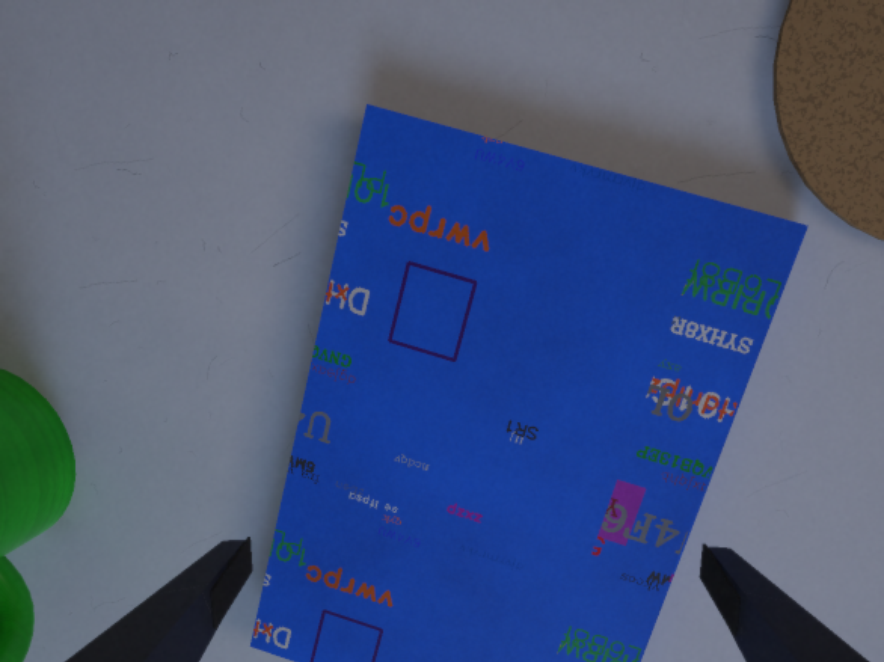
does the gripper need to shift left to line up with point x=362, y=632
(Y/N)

Y

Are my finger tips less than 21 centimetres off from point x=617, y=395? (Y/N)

Y

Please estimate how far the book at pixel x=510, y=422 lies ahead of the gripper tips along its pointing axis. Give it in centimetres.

8.1

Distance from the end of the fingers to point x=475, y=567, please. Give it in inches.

3.8

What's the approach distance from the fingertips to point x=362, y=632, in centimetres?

8.7

